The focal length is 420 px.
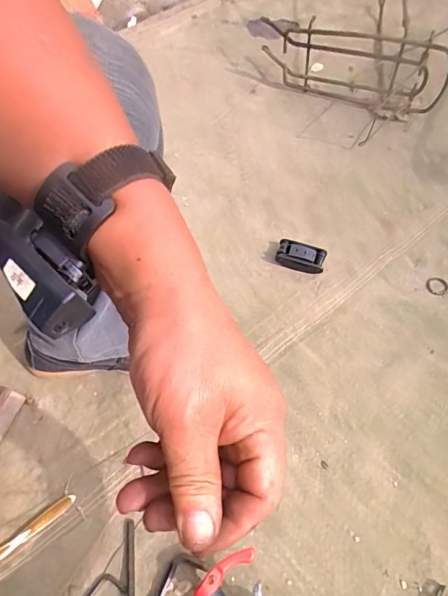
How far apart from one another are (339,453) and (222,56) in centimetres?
92.9

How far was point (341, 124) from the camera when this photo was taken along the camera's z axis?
883mm

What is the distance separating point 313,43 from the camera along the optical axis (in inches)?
32.71

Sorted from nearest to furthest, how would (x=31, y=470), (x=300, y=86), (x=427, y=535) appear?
1. (x=427, y=535)
2. (x=31, y=470)
3. (x=300, y=86)

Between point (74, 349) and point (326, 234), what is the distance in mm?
470

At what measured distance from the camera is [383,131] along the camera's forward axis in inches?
34.07

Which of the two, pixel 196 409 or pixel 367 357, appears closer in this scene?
pixel 196 409

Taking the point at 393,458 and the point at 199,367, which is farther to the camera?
the point at 393,458

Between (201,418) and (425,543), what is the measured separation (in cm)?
53.0

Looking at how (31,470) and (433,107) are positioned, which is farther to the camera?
(433,107)

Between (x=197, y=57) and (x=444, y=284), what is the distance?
2.385 ft

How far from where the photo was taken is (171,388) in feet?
0.630

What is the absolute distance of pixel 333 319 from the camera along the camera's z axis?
0.701m

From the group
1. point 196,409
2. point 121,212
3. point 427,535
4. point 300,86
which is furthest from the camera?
point 300,86

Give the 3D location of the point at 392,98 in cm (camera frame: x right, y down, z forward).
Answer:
(32.9, -38.5, 84.2)

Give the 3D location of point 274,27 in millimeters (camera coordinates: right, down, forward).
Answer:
(112, -580, 959)

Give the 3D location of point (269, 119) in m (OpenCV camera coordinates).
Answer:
(0.099, -0.380, 0.937)

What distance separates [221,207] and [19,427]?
51.7 cm

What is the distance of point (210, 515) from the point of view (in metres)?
0.187

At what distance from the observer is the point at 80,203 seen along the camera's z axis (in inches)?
8.74

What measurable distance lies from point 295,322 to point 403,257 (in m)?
0.233

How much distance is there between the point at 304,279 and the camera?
0.738m

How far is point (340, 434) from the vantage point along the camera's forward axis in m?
0.616
